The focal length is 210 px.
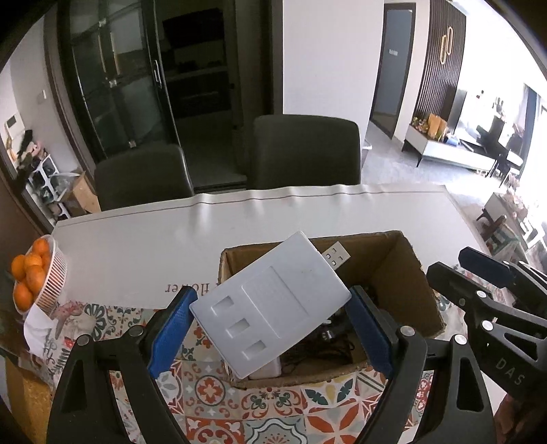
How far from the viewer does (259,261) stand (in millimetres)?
110

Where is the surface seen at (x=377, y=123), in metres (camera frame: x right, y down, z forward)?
(1.706, -1.760, 2.742)

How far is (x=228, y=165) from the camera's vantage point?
72.62 inches

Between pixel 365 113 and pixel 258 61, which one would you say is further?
pixel 365 113

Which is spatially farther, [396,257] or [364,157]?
[364,157]

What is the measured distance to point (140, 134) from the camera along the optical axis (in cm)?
118.7

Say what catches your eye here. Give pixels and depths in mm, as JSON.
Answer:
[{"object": "bench", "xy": [144, 252], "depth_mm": 411}, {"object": "patterned tile cloth", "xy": [273, 409], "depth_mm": 230}, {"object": "white USB adapter", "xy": [273, 303], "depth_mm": 102}, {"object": "cardboard box", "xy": [410, 269], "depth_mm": 223}]

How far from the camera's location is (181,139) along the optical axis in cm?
228.0

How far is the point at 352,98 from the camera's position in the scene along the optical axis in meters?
1.064

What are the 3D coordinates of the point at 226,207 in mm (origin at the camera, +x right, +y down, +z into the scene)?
(-107, -60, 493)

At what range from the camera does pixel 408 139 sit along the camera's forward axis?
1.989 m

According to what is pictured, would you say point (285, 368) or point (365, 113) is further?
point (365, 113)

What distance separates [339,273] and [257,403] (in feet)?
0.788

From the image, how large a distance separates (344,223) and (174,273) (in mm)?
379

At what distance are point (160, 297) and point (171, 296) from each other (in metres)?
0.026

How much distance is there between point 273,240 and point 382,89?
11.823 feet

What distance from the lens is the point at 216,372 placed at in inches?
10.55

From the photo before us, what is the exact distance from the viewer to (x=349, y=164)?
25.53 inches
